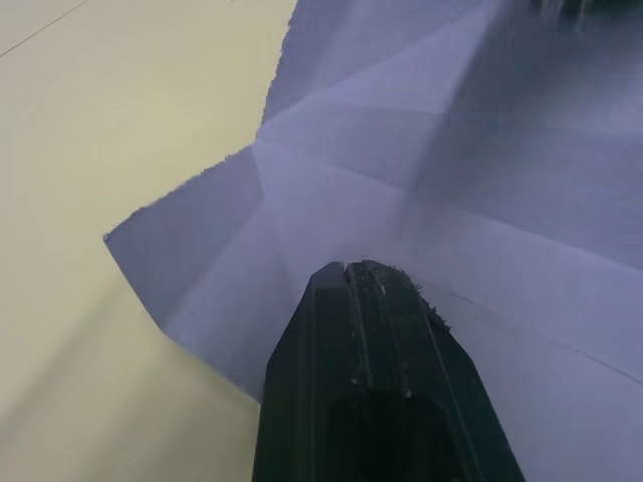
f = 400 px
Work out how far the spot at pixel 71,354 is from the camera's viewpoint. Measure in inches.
3.8
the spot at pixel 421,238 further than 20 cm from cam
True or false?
false
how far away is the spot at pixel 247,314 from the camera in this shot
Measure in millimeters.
93
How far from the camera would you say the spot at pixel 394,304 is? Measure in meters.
0.067
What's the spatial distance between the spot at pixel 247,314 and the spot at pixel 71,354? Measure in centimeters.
4.6
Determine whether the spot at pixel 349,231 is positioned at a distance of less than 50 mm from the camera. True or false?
false
